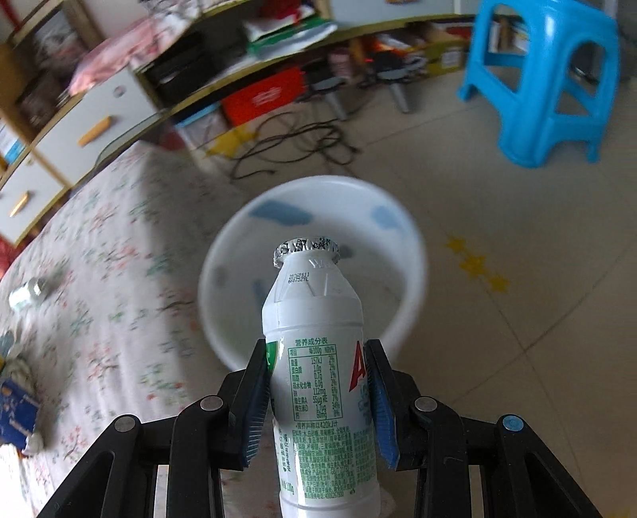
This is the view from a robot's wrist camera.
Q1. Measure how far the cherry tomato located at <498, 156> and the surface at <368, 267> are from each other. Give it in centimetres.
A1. cherry tomato not visible

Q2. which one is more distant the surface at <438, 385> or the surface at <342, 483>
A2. surface at <438, 385>

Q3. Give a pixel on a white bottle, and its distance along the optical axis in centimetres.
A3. <318, 358>, 8.9 cm

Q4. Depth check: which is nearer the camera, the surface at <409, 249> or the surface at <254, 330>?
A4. surface at <409, 249>

